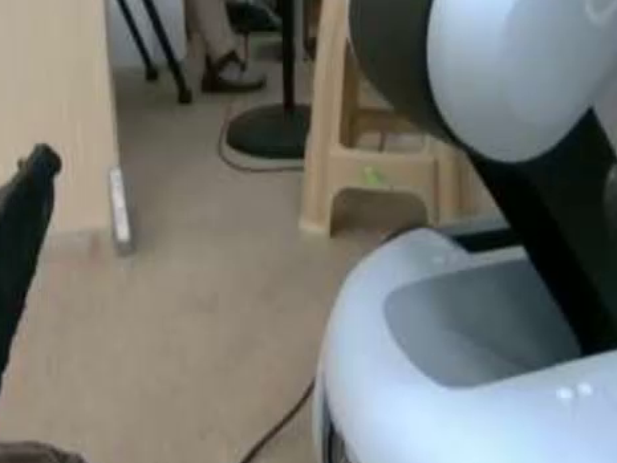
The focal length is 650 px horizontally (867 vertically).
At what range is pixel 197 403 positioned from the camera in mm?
941

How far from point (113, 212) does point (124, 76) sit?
139.1cm

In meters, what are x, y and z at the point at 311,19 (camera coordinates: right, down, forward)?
(0.008, -0.767, 3.083)

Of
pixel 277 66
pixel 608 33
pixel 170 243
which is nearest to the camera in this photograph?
pixel 608 33

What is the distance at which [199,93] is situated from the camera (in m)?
2.41

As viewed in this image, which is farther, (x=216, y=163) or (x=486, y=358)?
(x=216, y=163)

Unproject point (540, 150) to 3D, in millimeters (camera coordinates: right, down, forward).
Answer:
(161, -42, 452)

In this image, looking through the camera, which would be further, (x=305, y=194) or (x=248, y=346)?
(x=305, y=194)

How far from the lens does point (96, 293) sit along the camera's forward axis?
119.8cm

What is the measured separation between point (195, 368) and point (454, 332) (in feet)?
1.57

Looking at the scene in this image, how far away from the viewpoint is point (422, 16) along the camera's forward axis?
0.46 m

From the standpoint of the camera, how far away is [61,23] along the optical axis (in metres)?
1.30

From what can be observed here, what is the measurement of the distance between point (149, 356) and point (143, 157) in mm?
883

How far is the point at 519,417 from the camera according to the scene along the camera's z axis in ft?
1.64

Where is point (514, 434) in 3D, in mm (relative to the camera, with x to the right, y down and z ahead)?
(152, 113, 488)

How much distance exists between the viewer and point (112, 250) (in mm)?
1355

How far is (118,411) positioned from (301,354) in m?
0.29

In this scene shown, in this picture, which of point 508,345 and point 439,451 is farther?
point 508,345

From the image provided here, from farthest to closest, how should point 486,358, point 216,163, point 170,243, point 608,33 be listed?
point 216,163 > point 170,243 > point 486,358 > point 608,33

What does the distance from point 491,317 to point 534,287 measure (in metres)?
0.06

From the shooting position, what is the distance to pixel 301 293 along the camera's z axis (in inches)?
47.38

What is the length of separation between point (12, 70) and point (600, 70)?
1190mm

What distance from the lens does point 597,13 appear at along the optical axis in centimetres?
41.4
